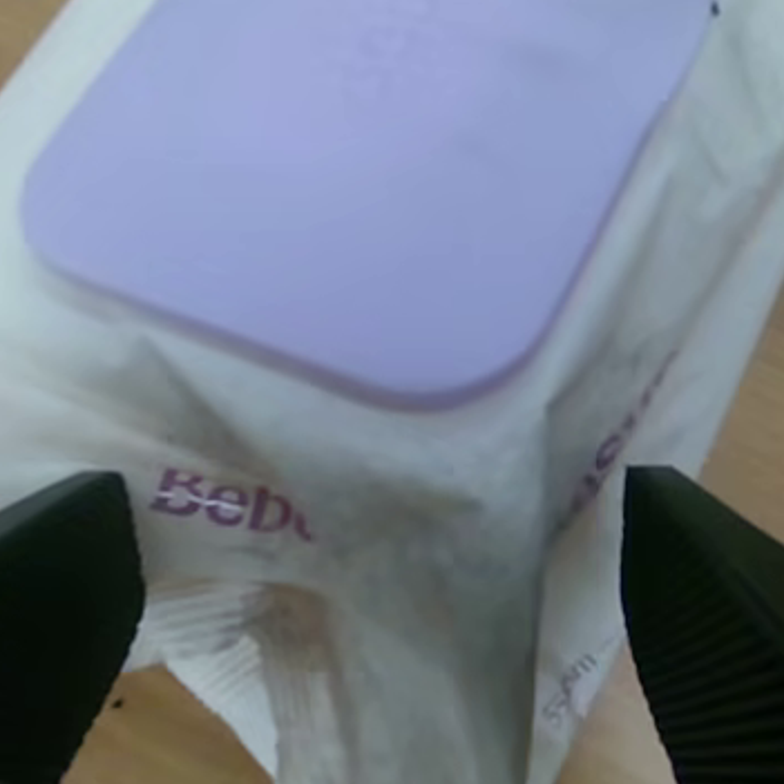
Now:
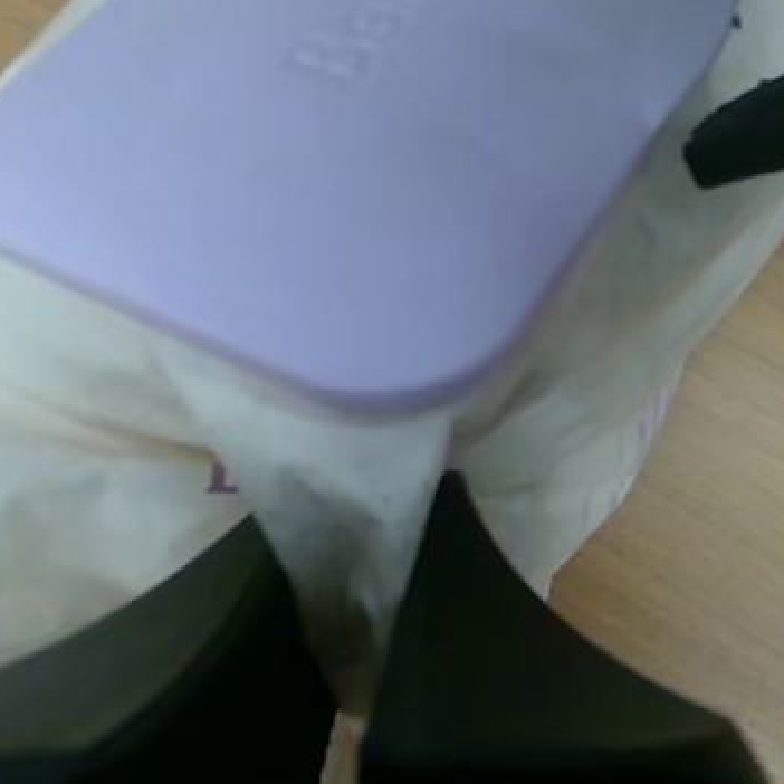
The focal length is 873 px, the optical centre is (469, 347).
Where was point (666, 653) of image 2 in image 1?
hidden
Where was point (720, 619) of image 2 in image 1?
hidden
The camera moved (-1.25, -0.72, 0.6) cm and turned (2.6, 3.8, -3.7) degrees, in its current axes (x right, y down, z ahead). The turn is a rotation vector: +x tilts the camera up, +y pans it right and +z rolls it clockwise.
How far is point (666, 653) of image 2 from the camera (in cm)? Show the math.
Same point in image 1: hidden, so can't triangulate
Depth ≈ 15.7 cm
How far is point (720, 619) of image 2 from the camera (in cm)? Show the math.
Same point in image 1: hidden, so can't triangulate
Depth ≈ 16.1 cm
